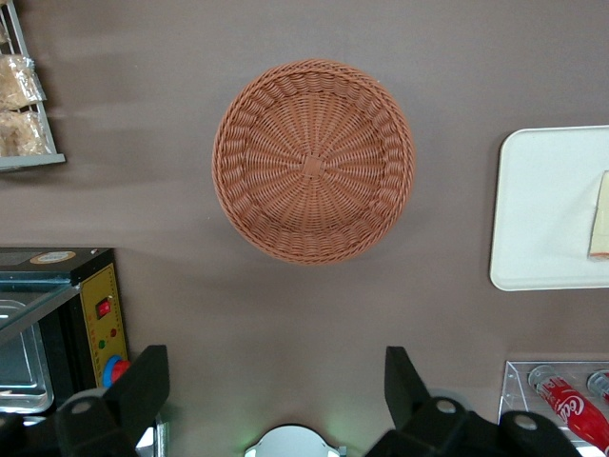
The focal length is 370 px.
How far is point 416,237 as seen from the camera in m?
0.611

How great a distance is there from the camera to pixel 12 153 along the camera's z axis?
547mm

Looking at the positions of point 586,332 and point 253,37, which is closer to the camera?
point 253,37

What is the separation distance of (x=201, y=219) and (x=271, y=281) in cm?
15.9

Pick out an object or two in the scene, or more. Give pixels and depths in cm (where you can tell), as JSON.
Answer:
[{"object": "basket", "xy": [314, 160], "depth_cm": 56.8}, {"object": "brown table", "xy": [286, 305], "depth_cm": 65.1}, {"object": "sandwich", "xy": [599, 219]}, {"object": "tray", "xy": [533, 210], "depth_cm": 59.1}]

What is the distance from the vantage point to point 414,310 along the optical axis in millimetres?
647

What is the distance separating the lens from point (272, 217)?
59.5 centimetres

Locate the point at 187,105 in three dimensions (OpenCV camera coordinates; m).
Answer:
(-0.184, -0.198, 0.568)

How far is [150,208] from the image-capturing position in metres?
0.613

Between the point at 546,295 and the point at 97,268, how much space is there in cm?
74.7

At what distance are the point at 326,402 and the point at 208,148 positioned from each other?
1.674 feet

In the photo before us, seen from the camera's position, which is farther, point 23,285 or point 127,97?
point 127,97

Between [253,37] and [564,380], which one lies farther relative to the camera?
[564,380]

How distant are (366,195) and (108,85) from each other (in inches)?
17.07

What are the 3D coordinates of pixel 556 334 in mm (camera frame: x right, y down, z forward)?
(441, 179, 650)

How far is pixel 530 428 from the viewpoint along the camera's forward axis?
0.092 meters

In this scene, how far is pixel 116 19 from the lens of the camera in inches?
21.28

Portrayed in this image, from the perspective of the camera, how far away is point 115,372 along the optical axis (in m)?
0.608
